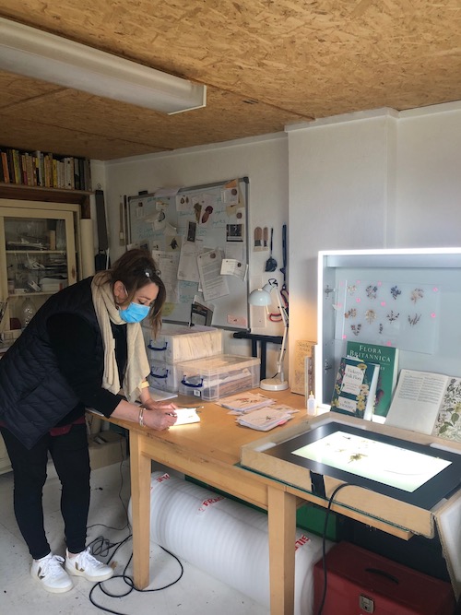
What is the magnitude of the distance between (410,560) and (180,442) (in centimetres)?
102

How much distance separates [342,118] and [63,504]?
2.07m

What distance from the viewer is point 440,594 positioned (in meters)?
1.73

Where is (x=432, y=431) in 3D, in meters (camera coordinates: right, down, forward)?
(0.70, 0.43, 1.86)

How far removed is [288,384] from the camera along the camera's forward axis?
2619 millimetres

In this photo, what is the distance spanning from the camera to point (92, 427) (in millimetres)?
3531

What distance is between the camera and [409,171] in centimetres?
225

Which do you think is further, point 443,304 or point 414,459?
point 443,304

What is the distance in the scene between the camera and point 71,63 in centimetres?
154

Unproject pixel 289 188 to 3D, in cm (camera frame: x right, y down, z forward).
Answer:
(28, -57, 254)

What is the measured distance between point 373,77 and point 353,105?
0.35 meters

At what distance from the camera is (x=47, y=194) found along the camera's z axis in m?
3.49

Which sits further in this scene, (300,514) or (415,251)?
(300,514)

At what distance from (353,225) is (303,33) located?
1.00 m

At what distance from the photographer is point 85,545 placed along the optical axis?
2.41 metres

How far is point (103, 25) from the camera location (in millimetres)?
1426

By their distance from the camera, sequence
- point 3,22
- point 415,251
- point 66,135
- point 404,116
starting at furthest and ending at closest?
point 66,135
point 404,116
point 415,251
point 3,22

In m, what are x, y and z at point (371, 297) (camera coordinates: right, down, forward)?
(0.56, -0.04, 2.13)

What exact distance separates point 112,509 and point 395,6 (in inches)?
104

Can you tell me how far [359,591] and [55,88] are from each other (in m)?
2.08

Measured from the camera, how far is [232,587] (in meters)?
2.21

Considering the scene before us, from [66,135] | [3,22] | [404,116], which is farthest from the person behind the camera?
[66,135]
